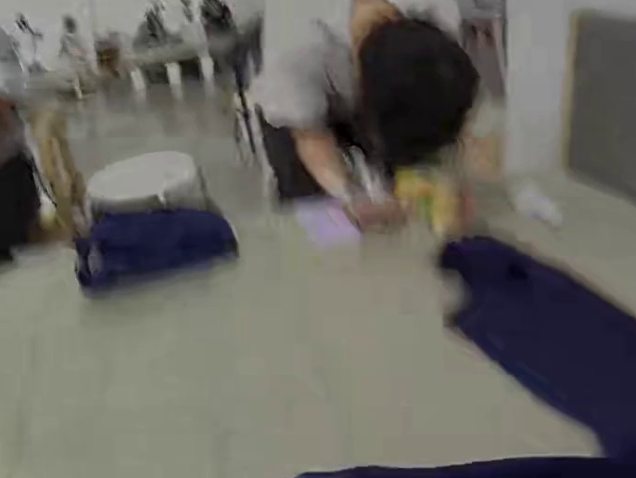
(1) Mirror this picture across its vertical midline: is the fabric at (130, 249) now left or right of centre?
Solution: right
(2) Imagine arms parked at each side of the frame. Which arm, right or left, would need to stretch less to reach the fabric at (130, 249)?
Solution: left
